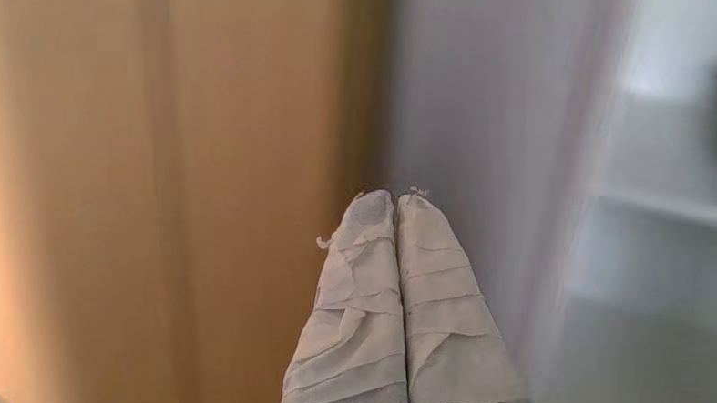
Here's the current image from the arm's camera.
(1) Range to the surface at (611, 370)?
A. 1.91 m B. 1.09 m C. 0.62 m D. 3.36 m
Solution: B. 1.09 m
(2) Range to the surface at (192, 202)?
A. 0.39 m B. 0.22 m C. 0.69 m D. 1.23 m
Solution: A. 0.39 m
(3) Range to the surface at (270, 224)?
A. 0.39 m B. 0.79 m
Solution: A. 0.39 m
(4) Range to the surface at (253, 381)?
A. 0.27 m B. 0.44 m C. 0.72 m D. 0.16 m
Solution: B. 0.44 m
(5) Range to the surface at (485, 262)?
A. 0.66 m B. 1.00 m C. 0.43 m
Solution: A. 0.66 m
